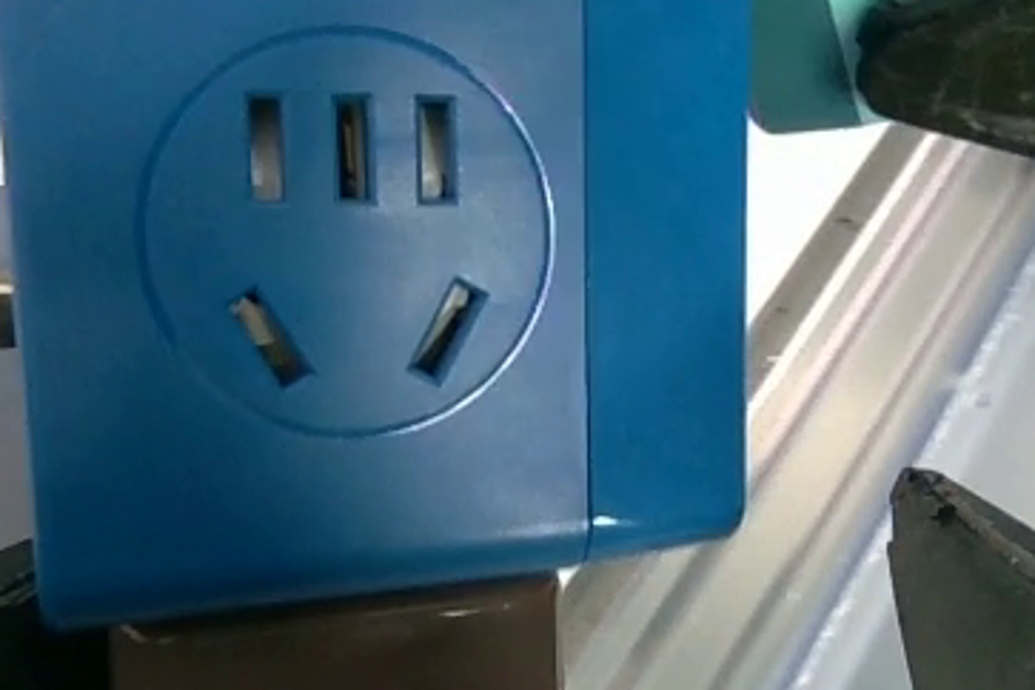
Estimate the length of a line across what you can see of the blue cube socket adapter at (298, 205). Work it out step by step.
Actual size ≈ 5.7 cm
Endpoints: (11, 227), (742, 173)
Size in the image = sqrt((742 - 11)^2 + (227 - 173)^2) = 733 px
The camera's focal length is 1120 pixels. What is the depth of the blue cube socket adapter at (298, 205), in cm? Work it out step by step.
Distance from the camera = focal length * actual size / size in the image = 1120 * 5.7 / 733 = 8.7 cm
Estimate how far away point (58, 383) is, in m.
0.078
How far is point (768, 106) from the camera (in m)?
0.125
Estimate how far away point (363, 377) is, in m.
0.086
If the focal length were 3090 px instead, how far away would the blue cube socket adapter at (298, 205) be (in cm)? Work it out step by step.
Distance from the camera = focal length * actual size / size in the image = 3090 * 5.7 / 733 = 24.0 cm
